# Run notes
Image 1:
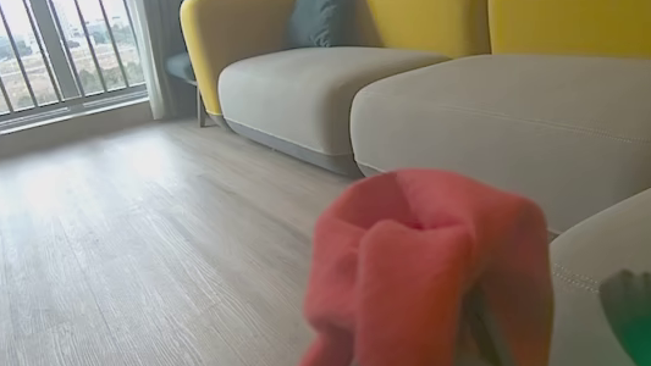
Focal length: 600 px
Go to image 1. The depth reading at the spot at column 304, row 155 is 217 cm.
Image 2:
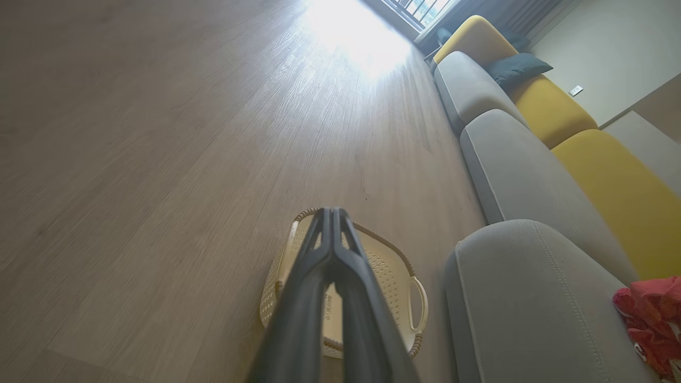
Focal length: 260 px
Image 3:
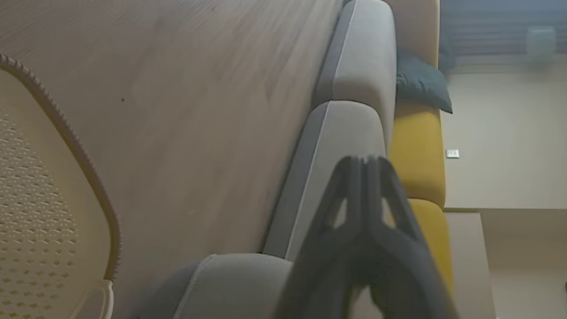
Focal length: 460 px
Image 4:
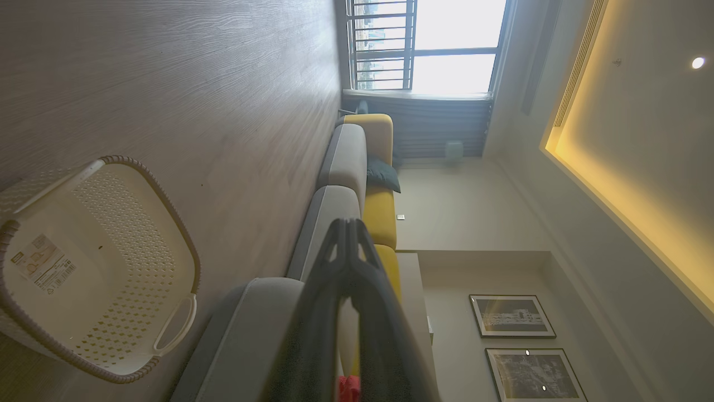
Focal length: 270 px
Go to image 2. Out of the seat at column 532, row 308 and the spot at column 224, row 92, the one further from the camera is the spot at column 224, row 92.
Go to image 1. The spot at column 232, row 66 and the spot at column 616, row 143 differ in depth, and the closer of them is the spot at column 616, row 143.
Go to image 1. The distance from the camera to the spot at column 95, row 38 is 362 cm.
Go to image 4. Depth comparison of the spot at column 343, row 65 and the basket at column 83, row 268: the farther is the spot at column 343, row 65.
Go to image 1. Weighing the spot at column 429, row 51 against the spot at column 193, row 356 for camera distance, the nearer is the spot at column 193, row 356.
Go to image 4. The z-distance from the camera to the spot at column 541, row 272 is 250 cm.
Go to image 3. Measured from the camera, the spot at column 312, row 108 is 203 cm away.
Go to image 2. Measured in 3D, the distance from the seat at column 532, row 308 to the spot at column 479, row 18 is 268 cm.
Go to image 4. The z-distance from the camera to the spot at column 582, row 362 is 186 cm.
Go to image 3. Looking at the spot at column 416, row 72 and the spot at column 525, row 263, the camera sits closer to the spot at column 525, row 263.
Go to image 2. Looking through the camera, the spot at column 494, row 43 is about 234 cm away.
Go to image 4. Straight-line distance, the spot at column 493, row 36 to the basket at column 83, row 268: 421 cm.
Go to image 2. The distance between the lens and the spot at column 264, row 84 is 94 cm.
